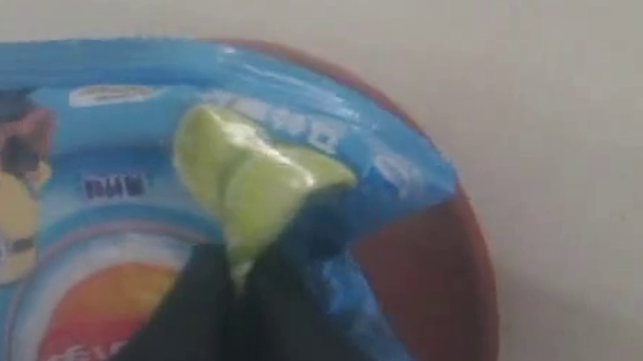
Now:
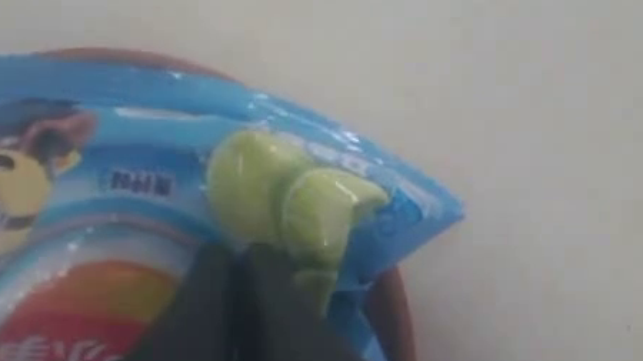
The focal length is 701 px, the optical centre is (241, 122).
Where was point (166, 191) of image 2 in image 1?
moved
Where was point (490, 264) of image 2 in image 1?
[553, 139]
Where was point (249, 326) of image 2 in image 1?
on the gripper
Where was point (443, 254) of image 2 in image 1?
[505, 142]
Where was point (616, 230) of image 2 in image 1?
out of view
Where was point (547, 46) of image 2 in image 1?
out of view
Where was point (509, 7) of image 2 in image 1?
out of view
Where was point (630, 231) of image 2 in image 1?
out of view
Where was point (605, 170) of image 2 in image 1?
out of view
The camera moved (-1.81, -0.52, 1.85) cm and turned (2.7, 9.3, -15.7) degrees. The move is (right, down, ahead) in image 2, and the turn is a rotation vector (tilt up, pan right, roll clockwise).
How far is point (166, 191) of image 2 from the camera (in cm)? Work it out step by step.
In image 1: it moved, so can't triangulate
Estimated depth: about 12.7 cm
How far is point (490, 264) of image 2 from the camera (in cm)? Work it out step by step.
In image 1: (553, 139)
Lens distortion: small
Corrected for the turn = (553, 139) rotated by (-2.7, -9.3, 15.7) degrees = (408, 235)
Disparity in x = 408 - 490 = -82 px
Pixels from centre = 408 - 241 = 167 px
Depth = (focal length * move right - pixels from centre * move ahead) / disparity = (701 * (-1.81) - 167 * 1.85) / (-82) = (-1268.81 - 308.95) / (-82) = -1577.76 / (-82) = 19.2 cm
